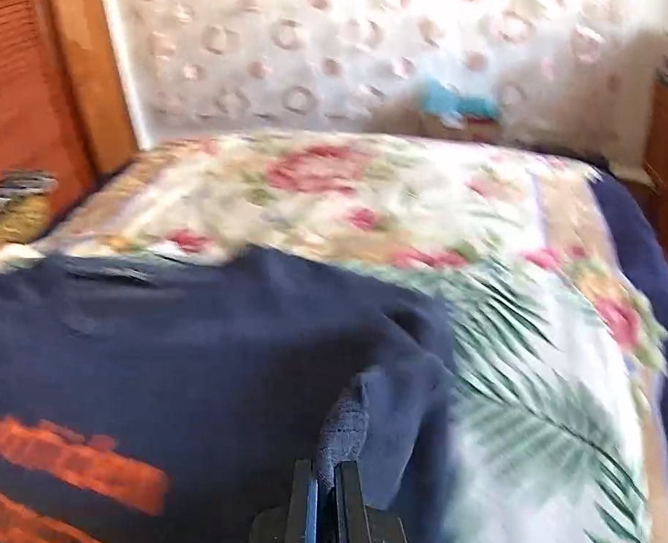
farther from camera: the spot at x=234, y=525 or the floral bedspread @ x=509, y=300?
The more distant is the floral bedspread @ x=509, y=300.
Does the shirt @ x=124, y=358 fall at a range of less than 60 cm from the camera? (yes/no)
yes
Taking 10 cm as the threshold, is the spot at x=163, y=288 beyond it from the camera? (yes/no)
yes
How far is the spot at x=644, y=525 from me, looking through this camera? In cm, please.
13.3 cm or so.
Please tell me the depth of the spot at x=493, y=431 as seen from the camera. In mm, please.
The depth is 182 mm.
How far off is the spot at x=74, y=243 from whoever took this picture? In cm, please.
It's 88.6 cm away.
